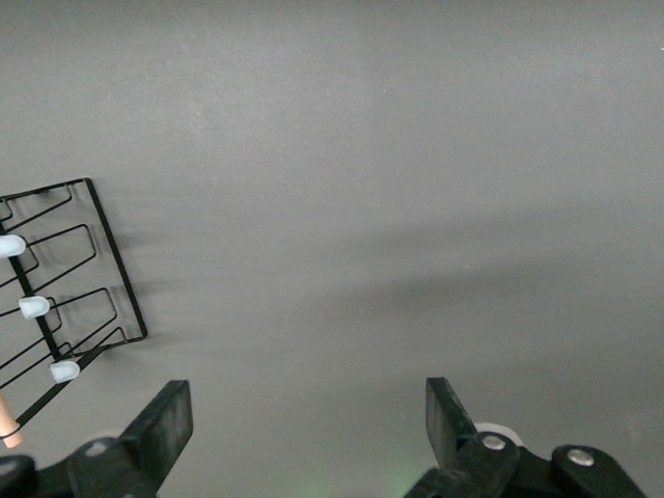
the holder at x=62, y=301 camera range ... 0.54 m
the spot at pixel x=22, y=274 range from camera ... 0.53 m
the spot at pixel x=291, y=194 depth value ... 0.52 m
